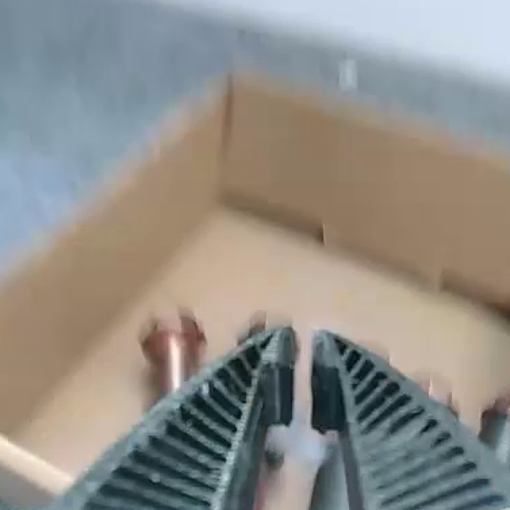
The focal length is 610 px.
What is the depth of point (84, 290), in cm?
19.5
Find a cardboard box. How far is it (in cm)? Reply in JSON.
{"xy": [470, 259], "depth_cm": 22.3}
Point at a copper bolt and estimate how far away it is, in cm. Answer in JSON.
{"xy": [172, 345], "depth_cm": 19.1}
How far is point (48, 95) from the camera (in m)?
0.312
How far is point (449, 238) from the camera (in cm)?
22.3
